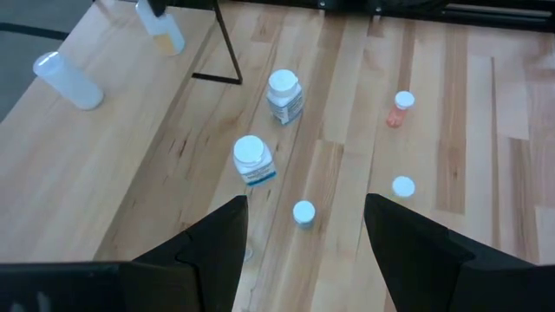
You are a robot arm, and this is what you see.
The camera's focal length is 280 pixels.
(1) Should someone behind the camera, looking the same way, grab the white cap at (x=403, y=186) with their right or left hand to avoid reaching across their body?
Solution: right
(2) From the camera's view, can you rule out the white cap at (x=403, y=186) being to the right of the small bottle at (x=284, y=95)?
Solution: no
